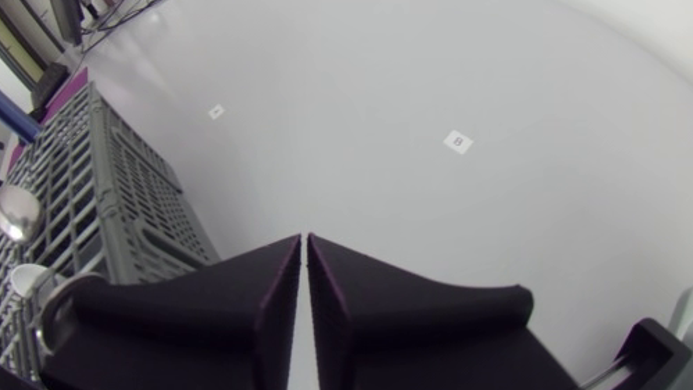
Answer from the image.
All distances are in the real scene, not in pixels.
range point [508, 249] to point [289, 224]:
146 mm
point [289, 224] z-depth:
218 mm
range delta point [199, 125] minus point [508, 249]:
123 mm
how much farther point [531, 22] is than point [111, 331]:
224 mm
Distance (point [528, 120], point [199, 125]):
308 mm
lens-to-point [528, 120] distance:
211 mm
